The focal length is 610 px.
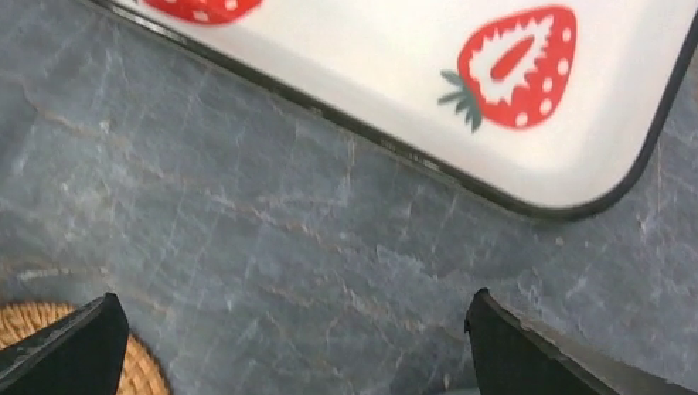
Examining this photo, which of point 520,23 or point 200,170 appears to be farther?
point 520,23

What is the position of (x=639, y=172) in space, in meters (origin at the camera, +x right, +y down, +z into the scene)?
(0.114, -0.010, 0.251)

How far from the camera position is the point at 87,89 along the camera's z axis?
0.23m

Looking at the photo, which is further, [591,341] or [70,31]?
[591,341]

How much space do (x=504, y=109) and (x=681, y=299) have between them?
0.11 m

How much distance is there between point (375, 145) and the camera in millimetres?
252

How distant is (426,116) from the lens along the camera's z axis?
0.25 meters

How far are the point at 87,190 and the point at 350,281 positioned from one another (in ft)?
0.36

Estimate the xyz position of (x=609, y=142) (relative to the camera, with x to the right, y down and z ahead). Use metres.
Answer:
(0.105, -0.022, 0.259)

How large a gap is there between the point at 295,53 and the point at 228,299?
101 mm

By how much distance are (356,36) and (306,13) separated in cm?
2.2

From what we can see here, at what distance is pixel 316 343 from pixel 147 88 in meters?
0.12

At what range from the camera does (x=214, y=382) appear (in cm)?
22.9

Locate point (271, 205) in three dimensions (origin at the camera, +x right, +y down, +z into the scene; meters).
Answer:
(-0.031, 0.003, 0.241)

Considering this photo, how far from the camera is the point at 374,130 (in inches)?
9.21

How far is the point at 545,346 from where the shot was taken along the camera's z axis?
4.22 inches

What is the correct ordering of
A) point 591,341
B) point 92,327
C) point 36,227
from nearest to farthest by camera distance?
point 92,327, point 36,227, point 591,341

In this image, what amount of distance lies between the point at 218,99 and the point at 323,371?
0.12 metres

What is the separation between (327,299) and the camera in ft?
0.79

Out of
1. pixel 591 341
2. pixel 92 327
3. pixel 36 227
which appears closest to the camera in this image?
pixel 92 327

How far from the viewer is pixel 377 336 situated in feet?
0.80

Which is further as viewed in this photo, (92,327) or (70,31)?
(70,31)

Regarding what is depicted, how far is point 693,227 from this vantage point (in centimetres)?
27.2
